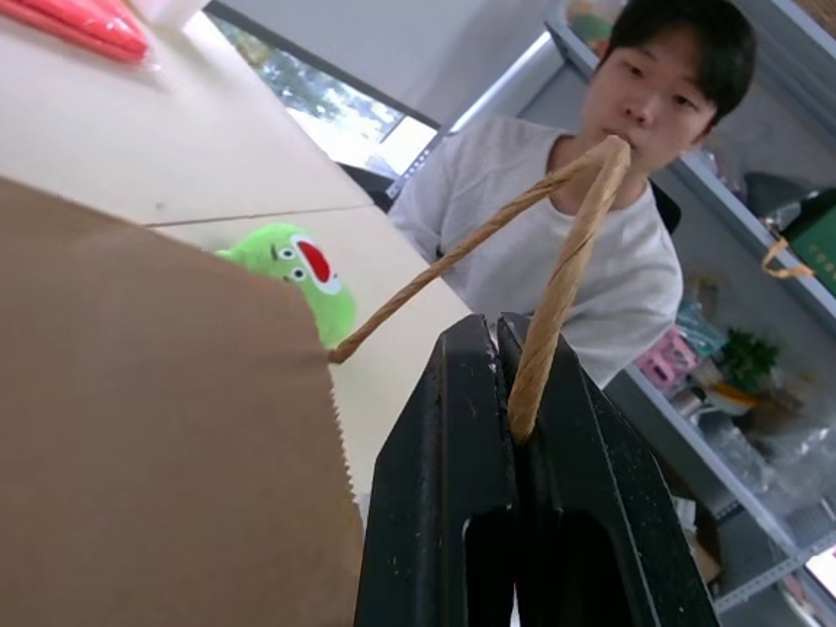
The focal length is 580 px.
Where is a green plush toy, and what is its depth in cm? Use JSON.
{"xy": [280, 253], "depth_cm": 37.6}
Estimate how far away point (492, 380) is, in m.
0.069
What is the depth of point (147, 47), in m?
0.501
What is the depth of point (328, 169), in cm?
70.6
